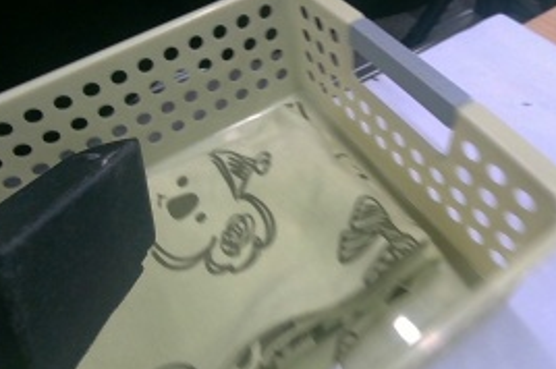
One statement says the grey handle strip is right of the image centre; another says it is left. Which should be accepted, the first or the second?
the first
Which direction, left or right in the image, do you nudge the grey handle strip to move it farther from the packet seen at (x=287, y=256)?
right
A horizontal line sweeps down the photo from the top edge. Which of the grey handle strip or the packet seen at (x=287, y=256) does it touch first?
the grey handle strip
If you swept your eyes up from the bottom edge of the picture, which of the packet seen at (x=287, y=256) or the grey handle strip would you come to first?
the packet
